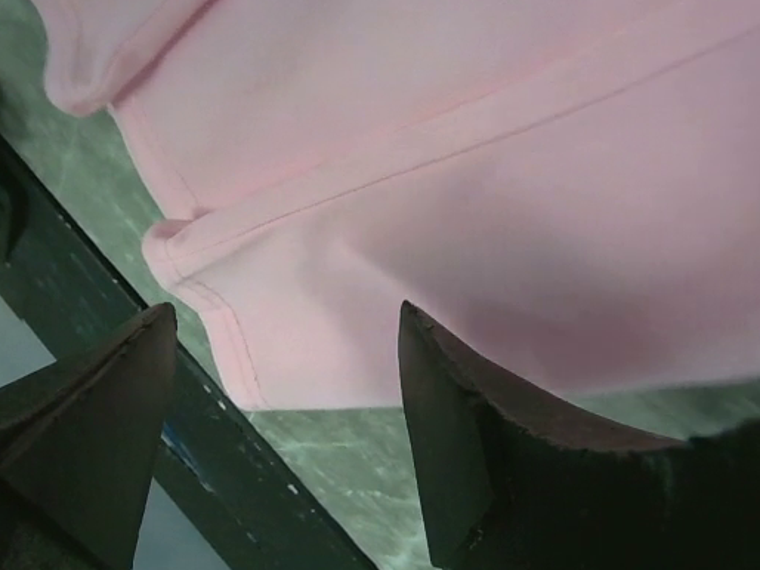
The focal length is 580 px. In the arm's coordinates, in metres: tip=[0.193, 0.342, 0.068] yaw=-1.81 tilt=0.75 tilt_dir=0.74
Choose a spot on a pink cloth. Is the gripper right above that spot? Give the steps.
Pink cloth: at (479, 107)
Spot straight below the gripper: (386, 245)
Offset right in the image ≈ 0.024 m
Offset up in the image ≈ 0.047 m
Image right, in the arm's axes = (cos(yaw), sin(yaw)) = (cos(-1.81), sin(-1.81)) = (-0.237, -0.972)
Image up, in the arm's axes = (-sin(yaw), cos(yaw)) = (0.972, -0.237)
Move = offset right × image right + offset up × image up = 0.024 × (-0.237, -0.972) + 0.047 × (0.972, -0.237) = (0.040, -0.034) m
Target = tip + move = (0.193, 0.342) + (0.040, -0.034) = (0.233, 0.308) m
Length of the move = √(0.040² + (-0.034)²) = 0.052 m
Lined up (within 0.02 m)? 0.052 ≥ 0.02, so no
